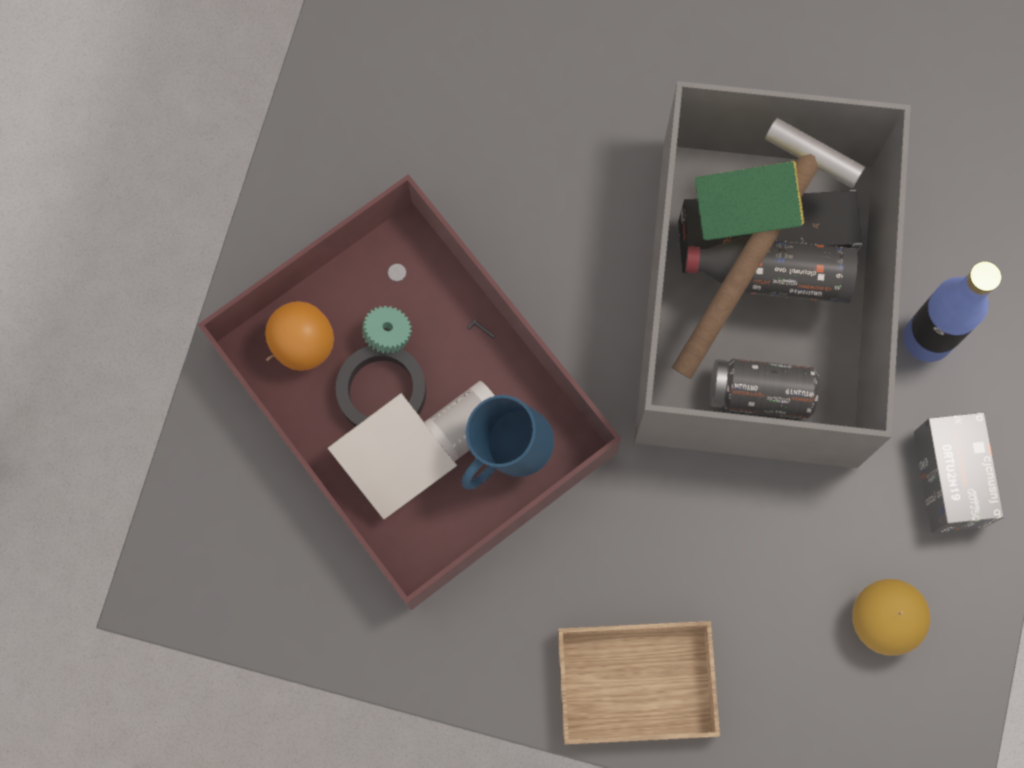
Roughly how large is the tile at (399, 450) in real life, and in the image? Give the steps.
True span ~ 10.2 cm
Endpoints: (356, 483), (428, 429)
Apparent span = sqrt((428 - 356)**2 + (483 - 429)**2) = 90 px
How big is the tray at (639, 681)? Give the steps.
True span ~ 17.1 cm
Endpoints: (561, 686), (714, 678)
Apparent span = sqrt((714 - 561)**2 + (686 - 678)**2) = 153 px
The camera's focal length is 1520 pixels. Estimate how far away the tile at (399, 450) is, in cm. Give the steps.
Depth = focal length * true span / apparent span = 1520 * 10.2 / 90 = 172.3 cm
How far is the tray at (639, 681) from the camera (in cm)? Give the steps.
Depth = focal length * true span / apparent span = 1520 * 17.1 / 153 = 169.9 cm
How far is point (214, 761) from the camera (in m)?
2.575
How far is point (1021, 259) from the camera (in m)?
1.820
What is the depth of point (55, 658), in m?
2.620
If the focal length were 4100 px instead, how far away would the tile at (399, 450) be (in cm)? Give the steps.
Depth = focal length * true span / apparent span = 4100 * 10.2 / 90 = 464.7 cm
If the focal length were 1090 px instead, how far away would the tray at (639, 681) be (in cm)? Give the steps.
Depth = focal length * true span / apparent span = 1090 * 17.1 / 153 = 121.8 cm
